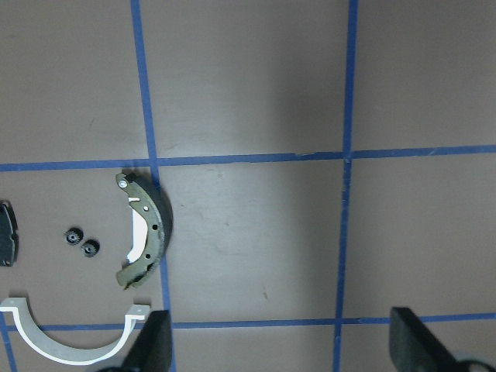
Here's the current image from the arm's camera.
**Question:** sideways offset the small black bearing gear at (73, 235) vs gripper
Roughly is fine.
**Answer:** About 10 inches to the left.

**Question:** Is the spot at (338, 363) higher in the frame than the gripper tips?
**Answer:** No.

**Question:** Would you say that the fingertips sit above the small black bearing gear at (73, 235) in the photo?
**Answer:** No.

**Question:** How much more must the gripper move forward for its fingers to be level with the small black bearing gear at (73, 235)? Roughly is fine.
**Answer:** Around 12 inches to go.

